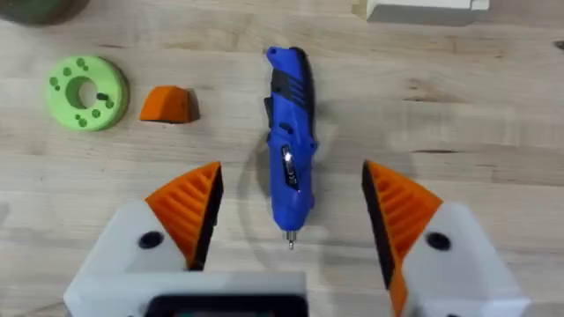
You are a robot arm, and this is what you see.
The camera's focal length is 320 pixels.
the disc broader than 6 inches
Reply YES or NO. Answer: NO
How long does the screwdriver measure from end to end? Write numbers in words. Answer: eight inches
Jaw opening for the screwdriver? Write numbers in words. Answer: two inches
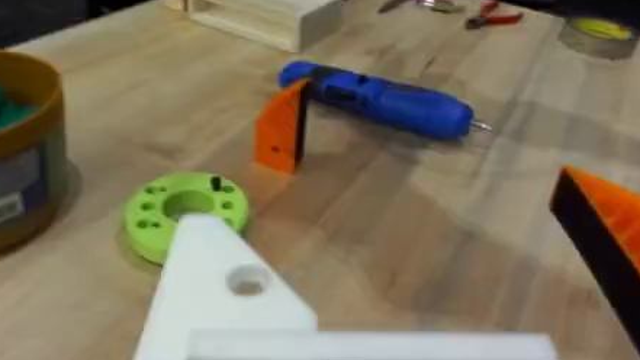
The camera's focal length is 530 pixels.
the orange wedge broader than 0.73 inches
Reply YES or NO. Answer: YES
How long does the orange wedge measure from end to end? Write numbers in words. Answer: three inches
